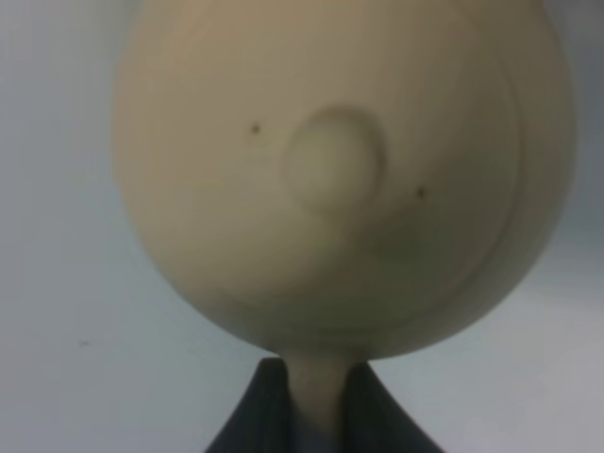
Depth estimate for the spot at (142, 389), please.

approx. 23 cm

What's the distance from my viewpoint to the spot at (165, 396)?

approx. 23 cm

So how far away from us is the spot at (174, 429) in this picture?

approx. 23 cm

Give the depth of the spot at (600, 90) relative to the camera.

approx. 17 cm

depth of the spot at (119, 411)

approx. 23 cm

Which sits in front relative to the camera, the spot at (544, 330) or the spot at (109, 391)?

the spot at (544, 330)

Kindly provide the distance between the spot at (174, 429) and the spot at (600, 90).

approx. 19 cm

